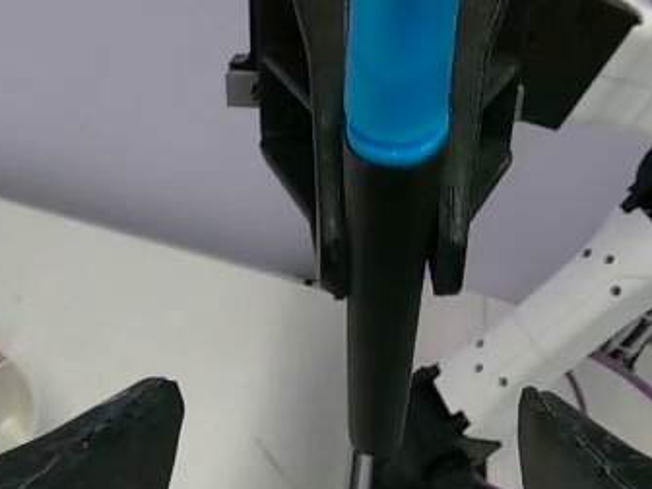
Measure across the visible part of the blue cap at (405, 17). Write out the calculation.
Physical size ≈ 1.5 cm
Edge pixels: (351, 13), (457, 21)
Size in the image = √((457 − 351)² + (21 − 13)²) = 106 px
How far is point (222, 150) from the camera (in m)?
0.780
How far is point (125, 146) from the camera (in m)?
0.785
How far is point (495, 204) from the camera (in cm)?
80.6
